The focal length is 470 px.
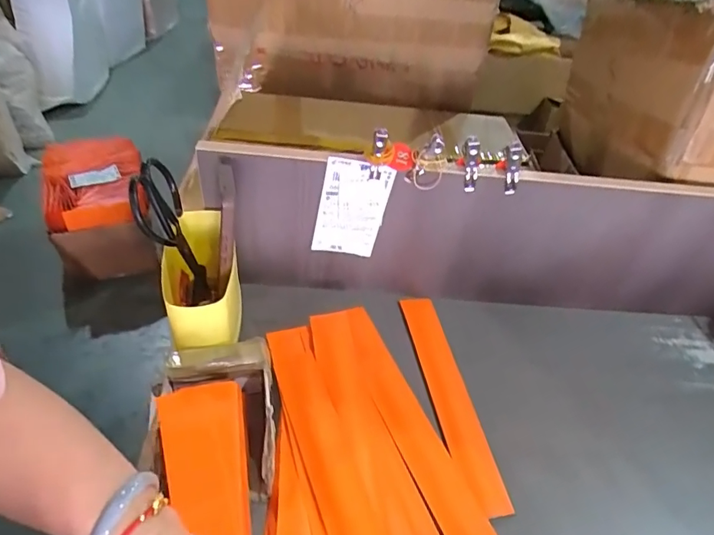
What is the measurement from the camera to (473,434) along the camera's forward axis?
49.1cm

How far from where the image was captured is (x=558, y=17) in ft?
6.500

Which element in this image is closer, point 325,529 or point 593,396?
point 325,529

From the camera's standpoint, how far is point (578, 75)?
702 mm

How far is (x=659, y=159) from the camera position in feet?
1.808

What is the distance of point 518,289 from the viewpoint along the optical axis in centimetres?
62.2

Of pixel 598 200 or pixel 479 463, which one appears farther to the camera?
pixel 598 200

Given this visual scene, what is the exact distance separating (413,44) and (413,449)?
623 millimetres

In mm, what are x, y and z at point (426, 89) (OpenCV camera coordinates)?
(131, -336, 877)

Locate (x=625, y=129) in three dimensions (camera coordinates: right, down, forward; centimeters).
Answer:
(34.8, -17.8, 60.2)

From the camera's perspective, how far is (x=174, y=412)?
411 mm

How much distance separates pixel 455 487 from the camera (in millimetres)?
451

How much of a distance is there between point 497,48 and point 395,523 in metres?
1.734

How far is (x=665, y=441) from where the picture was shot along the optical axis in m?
0.517

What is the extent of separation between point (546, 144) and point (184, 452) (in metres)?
0.783

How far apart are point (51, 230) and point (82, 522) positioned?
128.4 centimetres

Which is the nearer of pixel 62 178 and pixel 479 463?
pixel 479 463

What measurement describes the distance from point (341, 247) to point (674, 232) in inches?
15.70

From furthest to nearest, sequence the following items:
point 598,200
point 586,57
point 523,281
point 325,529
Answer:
point 586,57
point 523,281
point 598,200
point 325,529

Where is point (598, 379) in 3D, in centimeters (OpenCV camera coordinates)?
(29.0, 13.5, 55.8)

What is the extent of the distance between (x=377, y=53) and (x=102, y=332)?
1.088 metres

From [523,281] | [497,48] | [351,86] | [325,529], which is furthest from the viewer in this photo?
[497,48]

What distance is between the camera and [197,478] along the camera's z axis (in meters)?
0.391
